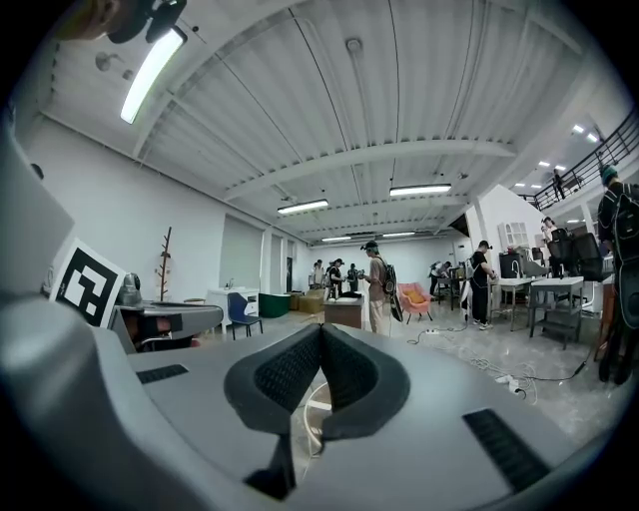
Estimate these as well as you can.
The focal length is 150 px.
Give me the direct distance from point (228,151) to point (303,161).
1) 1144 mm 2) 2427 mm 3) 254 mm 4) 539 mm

1

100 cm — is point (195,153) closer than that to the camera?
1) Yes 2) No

2

